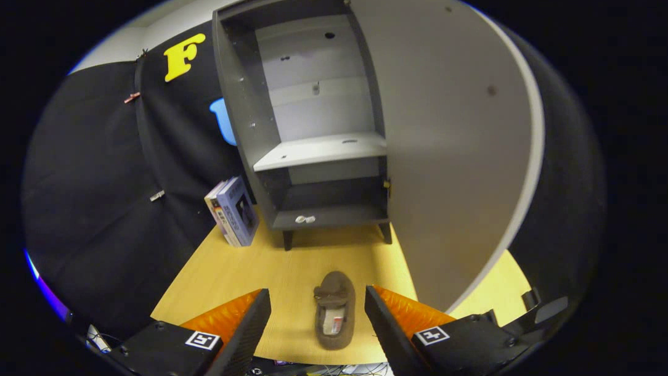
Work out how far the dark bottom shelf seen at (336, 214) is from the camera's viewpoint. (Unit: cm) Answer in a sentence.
The depth is 57.5 centimetres.
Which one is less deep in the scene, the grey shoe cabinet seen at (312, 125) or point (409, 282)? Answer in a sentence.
Point (409, 282) sits closer.
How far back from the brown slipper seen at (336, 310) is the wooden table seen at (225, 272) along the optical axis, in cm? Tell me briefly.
15.7 centimetres farther.
